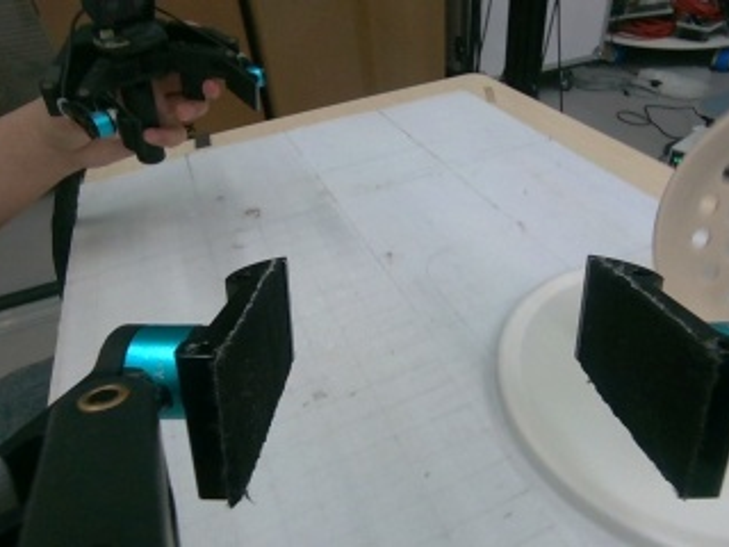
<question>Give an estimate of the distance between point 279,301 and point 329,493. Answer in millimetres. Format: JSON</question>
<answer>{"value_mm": 198}</answer>
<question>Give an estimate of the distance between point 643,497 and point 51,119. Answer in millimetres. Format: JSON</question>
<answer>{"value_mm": 498}</answer>
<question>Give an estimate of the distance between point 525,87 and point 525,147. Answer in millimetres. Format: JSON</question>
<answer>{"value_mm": 1042}</answer>
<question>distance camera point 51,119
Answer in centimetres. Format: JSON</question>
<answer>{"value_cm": 42.3}</answer>
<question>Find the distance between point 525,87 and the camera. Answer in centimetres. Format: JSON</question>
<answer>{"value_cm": 144.6}</answer>
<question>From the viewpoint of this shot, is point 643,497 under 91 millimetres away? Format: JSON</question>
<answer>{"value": false}</answer>
